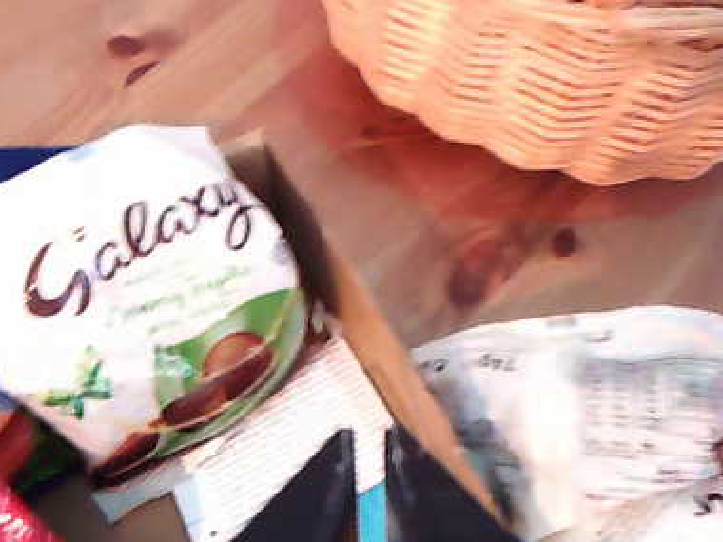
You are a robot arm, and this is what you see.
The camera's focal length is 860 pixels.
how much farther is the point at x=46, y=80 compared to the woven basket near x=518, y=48 Along the optical axis, the point at x=46, y=80 is offset behind the woven basket near x=518, y=48 by 95mm.
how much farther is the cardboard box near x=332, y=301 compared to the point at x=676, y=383 Along the optical axis, the cardboard box near x=332, y=301 is offset behind the point at x=676, y=383 by 57mm.
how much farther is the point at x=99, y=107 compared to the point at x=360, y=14 Along the optical axis, the point at x=99, y=107 is offset behind the point at x=360, y=14 by 60mm.
